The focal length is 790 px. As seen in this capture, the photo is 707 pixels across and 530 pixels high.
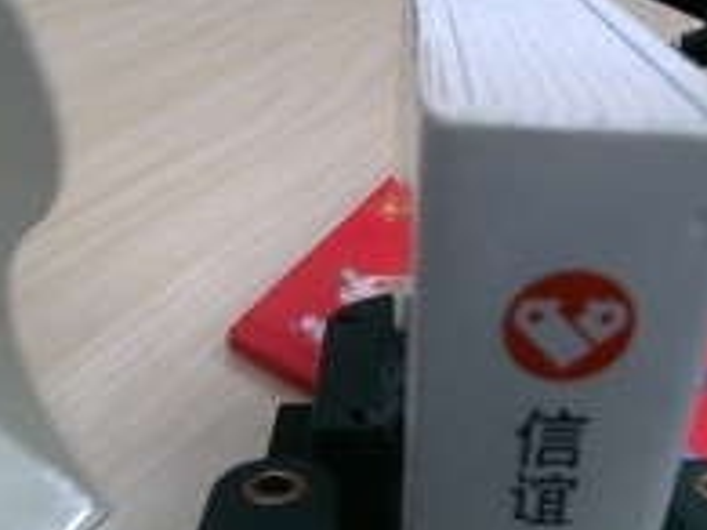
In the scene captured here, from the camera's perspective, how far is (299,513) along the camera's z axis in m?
0.07

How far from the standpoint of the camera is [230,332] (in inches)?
10.80

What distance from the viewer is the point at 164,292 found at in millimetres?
297

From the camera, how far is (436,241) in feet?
0.15

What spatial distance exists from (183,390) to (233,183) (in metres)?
0.12

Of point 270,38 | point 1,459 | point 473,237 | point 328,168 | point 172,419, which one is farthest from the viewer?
point 270,38

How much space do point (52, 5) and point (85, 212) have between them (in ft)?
0.56

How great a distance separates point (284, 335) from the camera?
10.85 inches

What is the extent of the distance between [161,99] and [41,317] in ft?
0.48

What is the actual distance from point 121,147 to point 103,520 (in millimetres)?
182

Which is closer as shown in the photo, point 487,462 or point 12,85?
point 487,462

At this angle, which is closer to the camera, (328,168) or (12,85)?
(12,85)

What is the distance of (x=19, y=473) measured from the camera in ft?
0.77

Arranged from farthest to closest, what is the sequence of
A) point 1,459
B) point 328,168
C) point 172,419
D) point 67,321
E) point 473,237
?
1. point 328,168
2. point 67,321
3. point 172,419
4. point 1,459
5. point 473,237

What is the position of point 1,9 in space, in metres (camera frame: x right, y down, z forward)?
(-0.057, -0.041, 0.131)

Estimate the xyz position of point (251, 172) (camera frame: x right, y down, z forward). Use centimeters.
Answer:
(-4.5, -4.1, 35.7)

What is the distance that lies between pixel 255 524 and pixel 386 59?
1.330 feet

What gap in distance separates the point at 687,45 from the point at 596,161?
0.43 metres

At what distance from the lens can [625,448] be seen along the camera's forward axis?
0.05 m

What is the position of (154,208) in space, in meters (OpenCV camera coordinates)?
(-0.082, -0.023, 0.330)

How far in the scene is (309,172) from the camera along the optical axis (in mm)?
364

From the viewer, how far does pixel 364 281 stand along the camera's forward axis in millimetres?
302

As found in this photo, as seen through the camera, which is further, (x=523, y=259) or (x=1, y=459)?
(x=1, y=459)
